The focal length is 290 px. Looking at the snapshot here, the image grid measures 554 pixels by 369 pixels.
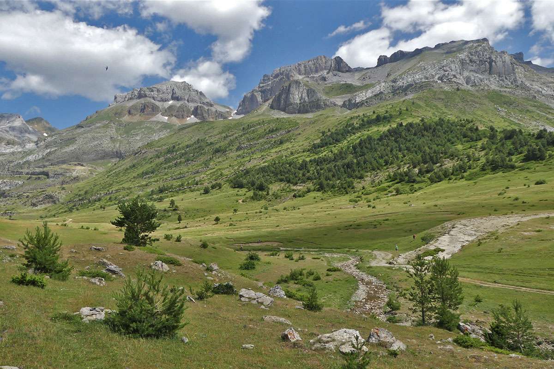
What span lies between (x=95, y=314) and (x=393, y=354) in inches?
828

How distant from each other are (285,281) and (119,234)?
124ft

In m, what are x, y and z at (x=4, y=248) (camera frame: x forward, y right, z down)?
(36.34, -33.80, 7.94)

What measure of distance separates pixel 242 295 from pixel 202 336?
15.2 metres

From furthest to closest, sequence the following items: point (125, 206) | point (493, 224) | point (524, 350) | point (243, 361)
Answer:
point (493, 224) → point (125, 206) → point (524, 350) → point (243, 361)

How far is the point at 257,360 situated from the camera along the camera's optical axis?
17.6m

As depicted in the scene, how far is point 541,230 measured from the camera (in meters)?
58.7

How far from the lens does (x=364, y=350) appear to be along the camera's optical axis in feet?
63.0

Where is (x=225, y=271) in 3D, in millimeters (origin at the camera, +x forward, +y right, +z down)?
(49000, -8697, 14573)

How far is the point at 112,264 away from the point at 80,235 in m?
22.4

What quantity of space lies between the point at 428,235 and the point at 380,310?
4207 centimetres

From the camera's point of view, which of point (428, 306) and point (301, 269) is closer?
point (428, 306)

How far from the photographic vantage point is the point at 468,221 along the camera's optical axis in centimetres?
7581

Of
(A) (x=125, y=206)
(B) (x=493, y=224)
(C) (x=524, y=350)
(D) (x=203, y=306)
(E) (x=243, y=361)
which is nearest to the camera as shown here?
(E) (x=243, y=361)

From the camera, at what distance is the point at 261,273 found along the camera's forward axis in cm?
5638

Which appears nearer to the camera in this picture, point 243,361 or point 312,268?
point 243,361

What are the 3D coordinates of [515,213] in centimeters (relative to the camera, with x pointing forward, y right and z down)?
(7612, 6216, 763)

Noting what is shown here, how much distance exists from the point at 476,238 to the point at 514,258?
15466 mm

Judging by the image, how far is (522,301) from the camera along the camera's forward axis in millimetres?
34844

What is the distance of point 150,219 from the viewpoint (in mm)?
55031

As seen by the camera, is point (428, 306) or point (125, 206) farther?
point (125, 206)

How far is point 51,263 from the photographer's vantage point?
29.3 metres

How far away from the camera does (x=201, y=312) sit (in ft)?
92.1
